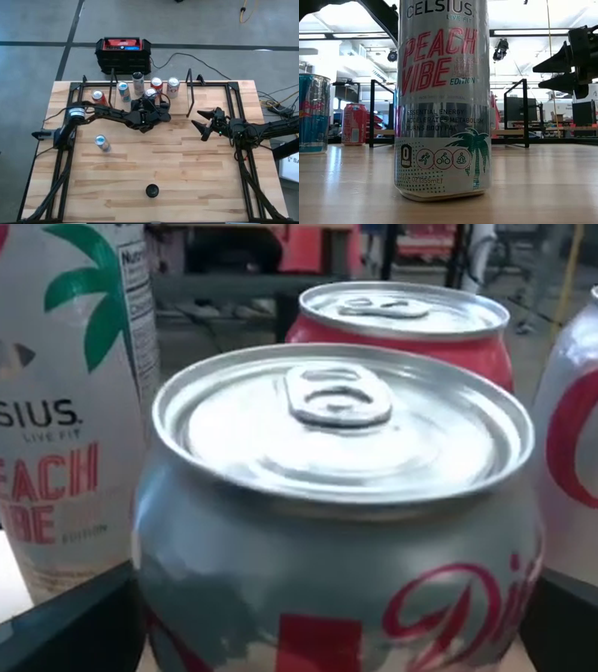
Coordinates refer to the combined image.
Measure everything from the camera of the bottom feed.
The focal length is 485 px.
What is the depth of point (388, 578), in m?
0.064
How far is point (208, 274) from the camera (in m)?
2.808
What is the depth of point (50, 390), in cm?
11.9
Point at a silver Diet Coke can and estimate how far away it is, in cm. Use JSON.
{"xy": [338, 544], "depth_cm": 6.3}
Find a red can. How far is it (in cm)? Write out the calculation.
Pixel: (405, 321)
Edge pixels: (299, 299), (504, 345)
Size in the image = sqrt((504 - 299)**2 + (345 - 299)**2) = 210 px
True size ~ 5.3 cm
Distance from the camera = focal length * true size / size in the image = 485 * 5.3 / 210 = 12.2 cm
